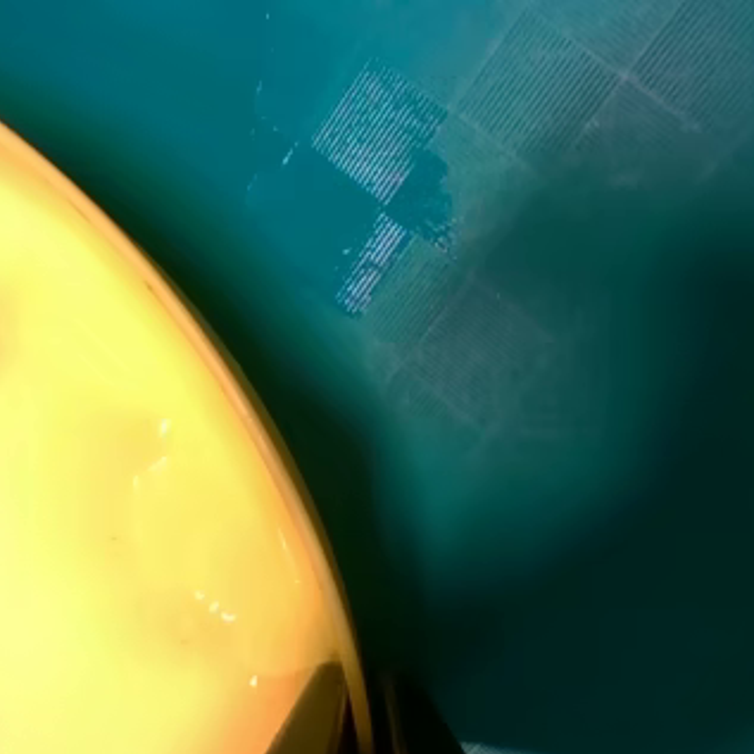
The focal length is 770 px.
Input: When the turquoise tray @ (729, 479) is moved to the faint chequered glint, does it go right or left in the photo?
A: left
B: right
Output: A
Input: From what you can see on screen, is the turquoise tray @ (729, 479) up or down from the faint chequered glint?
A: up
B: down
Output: B
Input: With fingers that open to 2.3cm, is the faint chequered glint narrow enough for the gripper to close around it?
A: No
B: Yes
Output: B
